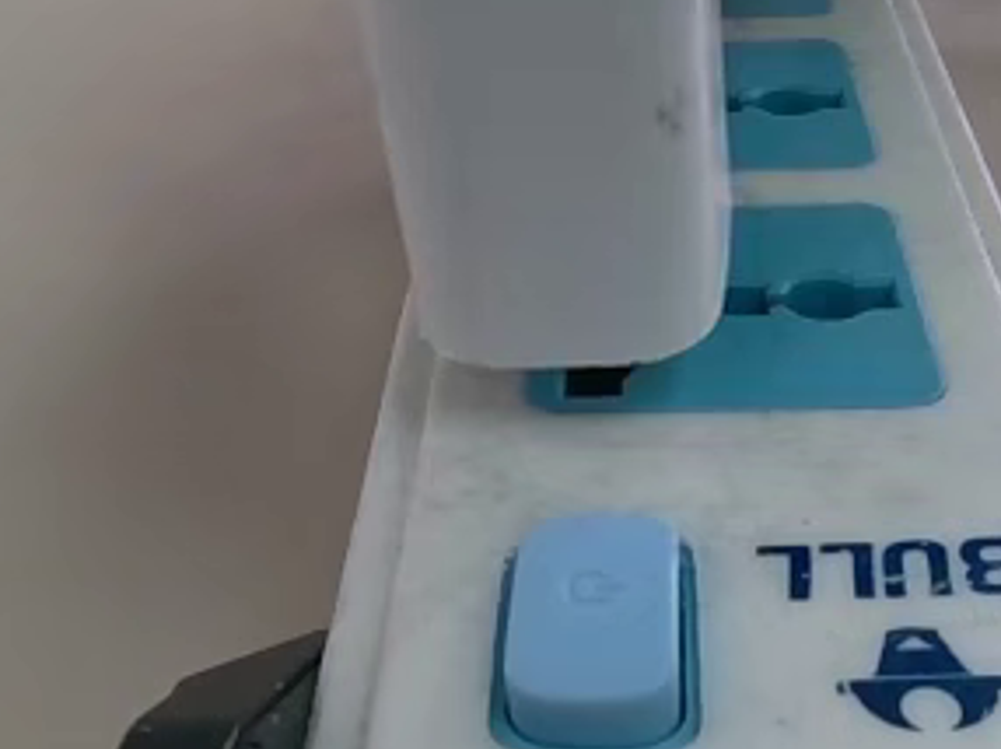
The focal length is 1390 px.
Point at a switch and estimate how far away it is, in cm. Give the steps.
Pixel: (589, 628)
Opposite edges: (502, 633), (687, 633)
Span in the image = 687 - 502 = 185 px
Physical span ≈ 1.2 cm
Depth = focal length * physical span / span in the image = 1390 * 1.2 / 185 = 9.0 cm
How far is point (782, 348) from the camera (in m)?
0.114
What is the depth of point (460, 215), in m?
0.095
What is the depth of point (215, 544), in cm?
14.6
